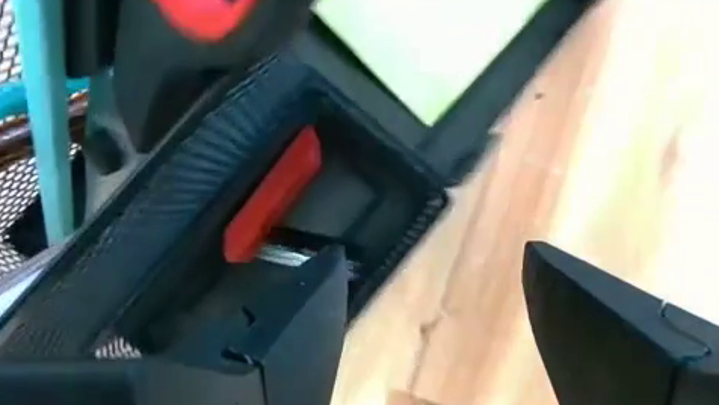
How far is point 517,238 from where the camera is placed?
0.18 metres

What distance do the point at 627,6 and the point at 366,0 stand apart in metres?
0.11

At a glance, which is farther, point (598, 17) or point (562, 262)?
point (598, 17)

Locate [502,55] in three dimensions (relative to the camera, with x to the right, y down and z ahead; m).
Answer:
(0.053, -0.055, 0.176)

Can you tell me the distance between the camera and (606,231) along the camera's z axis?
18.4 centimetres

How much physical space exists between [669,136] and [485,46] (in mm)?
85

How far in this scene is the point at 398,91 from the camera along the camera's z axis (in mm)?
176

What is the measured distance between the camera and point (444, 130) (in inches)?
6.90

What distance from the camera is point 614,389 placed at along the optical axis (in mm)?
69

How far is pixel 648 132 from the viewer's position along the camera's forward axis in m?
0.19

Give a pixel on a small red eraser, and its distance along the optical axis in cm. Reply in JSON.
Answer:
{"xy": [272, 189], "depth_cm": 16.5}

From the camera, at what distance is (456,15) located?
0.18 meters

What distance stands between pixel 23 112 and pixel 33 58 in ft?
0.08

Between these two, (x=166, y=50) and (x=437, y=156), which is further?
(x=437, y=156)

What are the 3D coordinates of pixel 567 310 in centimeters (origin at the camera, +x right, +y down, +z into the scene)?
(3.6, 1.9, 8.2)

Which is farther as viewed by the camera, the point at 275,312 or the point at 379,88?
the point at 379,88

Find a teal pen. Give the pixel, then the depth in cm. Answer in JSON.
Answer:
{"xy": [50, 73], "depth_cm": 9.5}

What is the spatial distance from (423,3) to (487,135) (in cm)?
5.4

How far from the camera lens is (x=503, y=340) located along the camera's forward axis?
0.18 m
